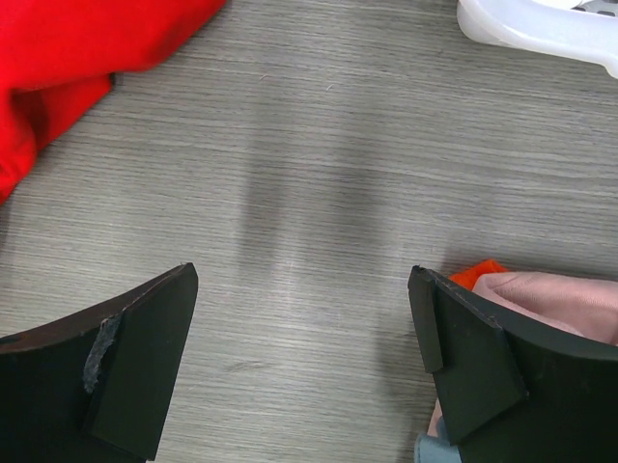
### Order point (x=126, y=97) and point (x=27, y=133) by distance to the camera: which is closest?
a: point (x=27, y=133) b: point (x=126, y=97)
a

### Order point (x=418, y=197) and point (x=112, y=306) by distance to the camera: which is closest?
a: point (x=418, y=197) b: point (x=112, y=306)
b

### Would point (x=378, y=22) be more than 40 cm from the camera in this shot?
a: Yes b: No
b

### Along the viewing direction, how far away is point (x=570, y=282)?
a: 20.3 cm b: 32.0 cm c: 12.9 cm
a

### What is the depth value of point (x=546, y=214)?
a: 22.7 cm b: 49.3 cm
a

